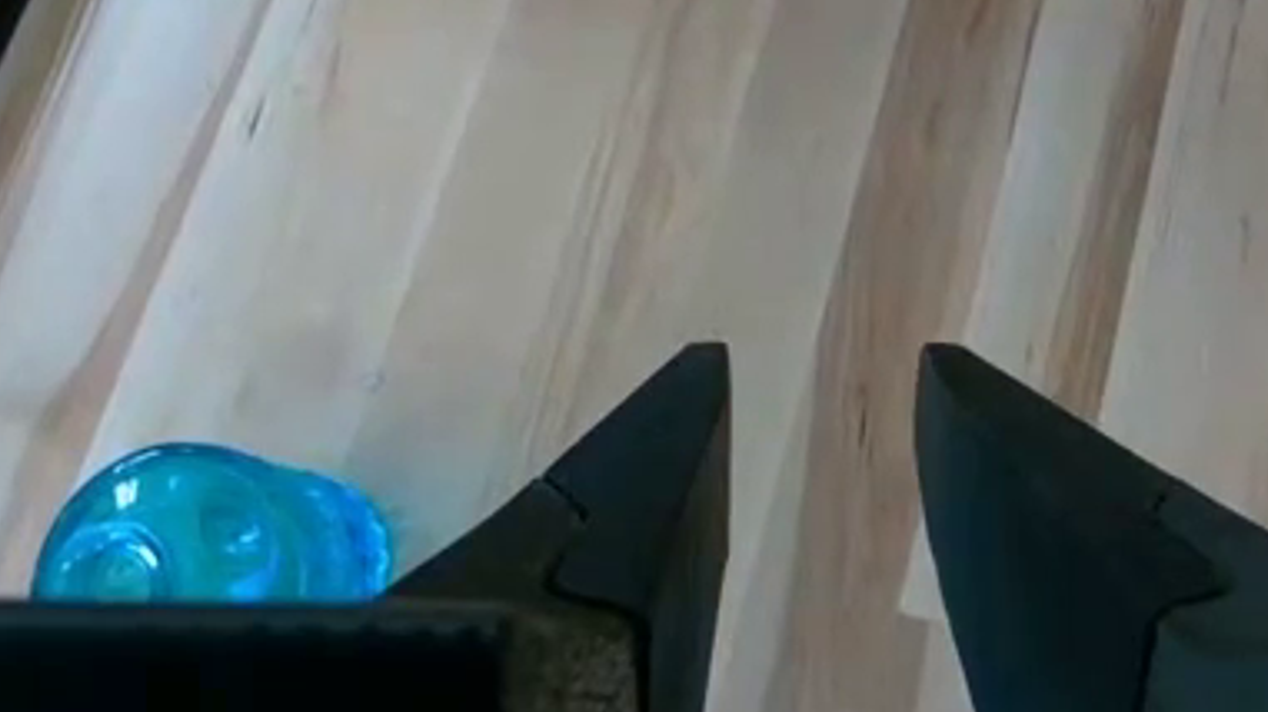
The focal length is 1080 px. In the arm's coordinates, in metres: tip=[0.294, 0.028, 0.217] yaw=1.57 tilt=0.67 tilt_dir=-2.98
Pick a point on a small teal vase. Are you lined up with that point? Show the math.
Small teal vase: at (201, 537)
Where the gripper would land, going straight down: (871, 497)
Offset right in the image: about -0.162 m
Offset up in the image: about -0.012 m
Image right, in the arm's axes = (cos(yaw), sin(yaw)) = (cos(1.57), sin(1.57)) = (0.001, 1.000)
Image up, in the arm's axes = (-sin(yaw), cos(yaw)) = (-1.000, 0.001)
Move = offset right * image right + offset up * image up = -0.162 * (0.001, 1.000) + (-0.012) * (-1.000, 0.001) = (0.012, -0.162) m
New position = tip + move = (0.294, 0.028) + (0.012, -0.162) = (0.306, -0.134) m
Length of the move = sqrt(0.012^2 + (-0.162)^2) = 0.162 m
Lined up (within 0.02 m)? 0.162 >= 0.02, so no
